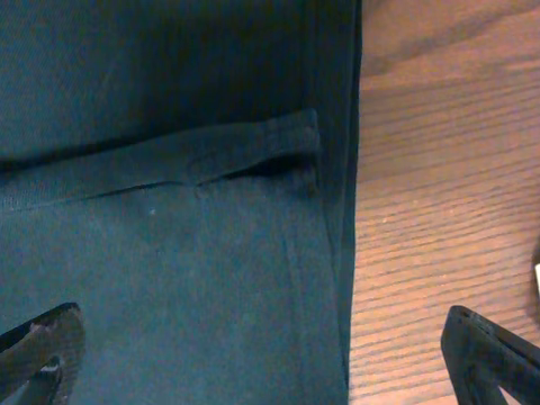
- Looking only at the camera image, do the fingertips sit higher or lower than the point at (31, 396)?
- Higher.
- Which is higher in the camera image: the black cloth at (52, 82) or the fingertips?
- The black cloth at (52, 82).
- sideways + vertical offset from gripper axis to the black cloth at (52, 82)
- 80 mm left, then 55 mm up.
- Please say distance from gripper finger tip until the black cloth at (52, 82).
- 120 mm.
